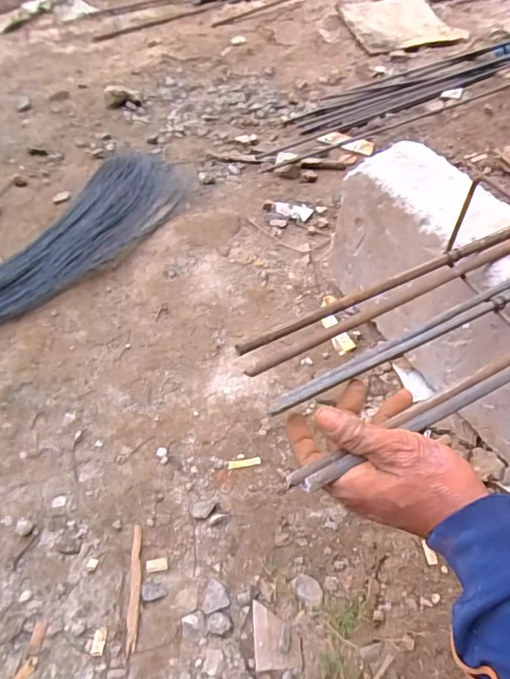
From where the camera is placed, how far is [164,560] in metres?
0.48

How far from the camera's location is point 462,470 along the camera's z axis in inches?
11.24

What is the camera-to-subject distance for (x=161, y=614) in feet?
1.46

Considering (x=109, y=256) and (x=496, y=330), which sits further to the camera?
(x=109, y=256)

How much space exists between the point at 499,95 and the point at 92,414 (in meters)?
1.04

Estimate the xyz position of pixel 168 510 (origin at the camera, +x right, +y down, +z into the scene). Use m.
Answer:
(-0.092, 0.183, 0.506)

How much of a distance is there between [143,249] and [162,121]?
15.44 inches

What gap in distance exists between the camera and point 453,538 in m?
0.28

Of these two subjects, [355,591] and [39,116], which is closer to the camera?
[355,591]

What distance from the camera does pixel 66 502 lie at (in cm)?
51.2

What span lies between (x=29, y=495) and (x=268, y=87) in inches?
37.76

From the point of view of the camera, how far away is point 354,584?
0.46 m

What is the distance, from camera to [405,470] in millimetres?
294

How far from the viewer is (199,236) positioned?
29.79 inches

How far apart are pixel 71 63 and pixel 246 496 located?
1136 millimetres

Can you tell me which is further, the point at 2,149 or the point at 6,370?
the point at 2,149

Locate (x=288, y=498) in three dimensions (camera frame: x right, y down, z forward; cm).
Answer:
(3.7, 17.5, 52.0)

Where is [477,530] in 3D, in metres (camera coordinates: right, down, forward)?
(0.127, 0.110, 0.268)

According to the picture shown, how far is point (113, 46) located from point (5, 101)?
34.0 centimetres

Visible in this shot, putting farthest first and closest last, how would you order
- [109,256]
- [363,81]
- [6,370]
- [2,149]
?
[363,81], [2,149], [109,256], [6,370]

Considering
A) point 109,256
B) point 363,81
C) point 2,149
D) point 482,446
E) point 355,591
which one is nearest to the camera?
point 355,591

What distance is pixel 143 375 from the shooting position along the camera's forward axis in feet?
2.01

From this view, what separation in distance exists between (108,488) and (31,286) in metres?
0.34
